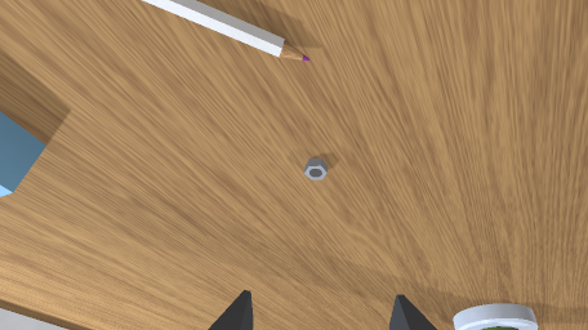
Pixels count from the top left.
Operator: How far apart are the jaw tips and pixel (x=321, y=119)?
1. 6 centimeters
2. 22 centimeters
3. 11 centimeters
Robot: 3
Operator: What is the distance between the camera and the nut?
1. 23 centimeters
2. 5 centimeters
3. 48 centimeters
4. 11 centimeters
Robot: 1
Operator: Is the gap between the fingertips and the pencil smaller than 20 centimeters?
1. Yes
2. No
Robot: 1
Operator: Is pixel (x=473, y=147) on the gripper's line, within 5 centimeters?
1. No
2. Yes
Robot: 1
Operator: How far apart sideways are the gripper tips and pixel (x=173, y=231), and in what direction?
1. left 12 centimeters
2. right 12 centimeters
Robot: 1
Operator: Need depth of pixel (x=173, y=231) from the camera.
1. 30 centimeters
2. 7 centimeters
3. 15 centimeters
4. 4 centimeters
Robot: 1
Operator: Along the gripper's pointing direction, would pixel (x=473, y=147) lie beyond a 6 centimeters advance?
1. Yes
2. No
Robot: 1
